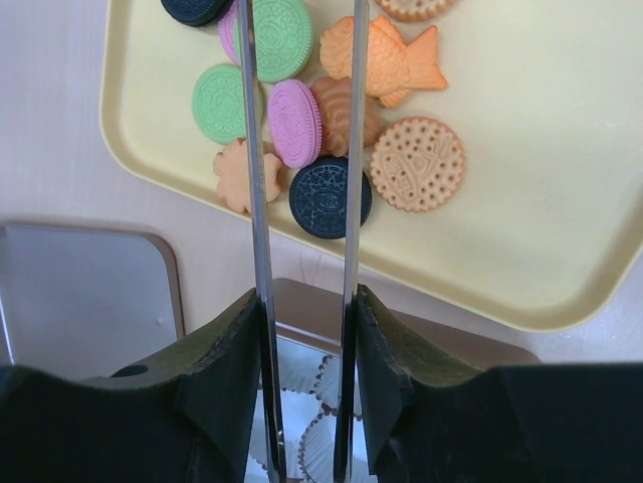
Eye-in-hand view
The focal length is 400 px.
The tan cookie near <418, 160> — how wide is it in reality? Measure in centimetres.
4.7
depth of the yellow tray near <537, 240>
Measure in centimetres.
20.7
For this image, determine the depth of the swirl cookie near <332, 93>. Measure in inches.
7.7
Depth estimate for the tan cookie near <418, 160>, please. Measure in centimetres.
20.3
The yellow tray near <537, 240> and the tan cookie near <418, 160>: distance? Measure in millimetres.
76
